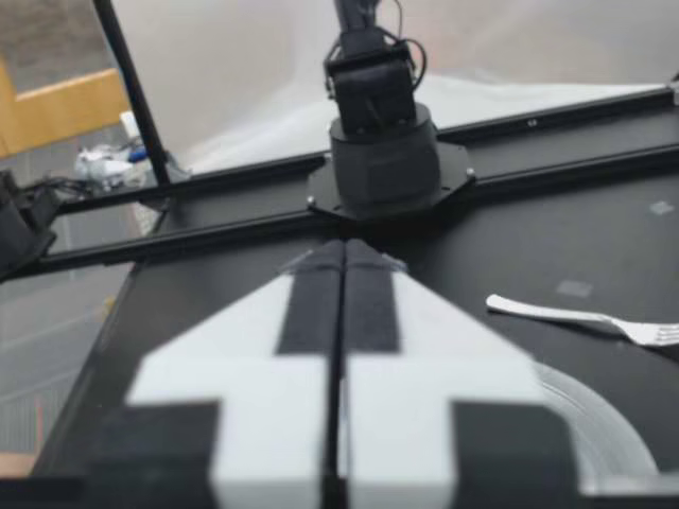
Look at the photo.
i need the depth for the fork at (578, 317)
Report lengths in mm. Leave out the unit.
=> 571
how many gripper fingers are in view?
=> two
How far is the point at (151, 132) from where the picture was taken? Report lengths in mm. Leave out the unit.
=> 927
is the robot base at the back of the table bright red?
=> No, the robot base at the back is black.
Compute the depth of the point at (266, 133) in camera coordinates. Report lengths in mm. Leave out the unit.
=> 1054
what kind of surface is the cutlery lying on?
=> It's lying on a flat black tabletop.
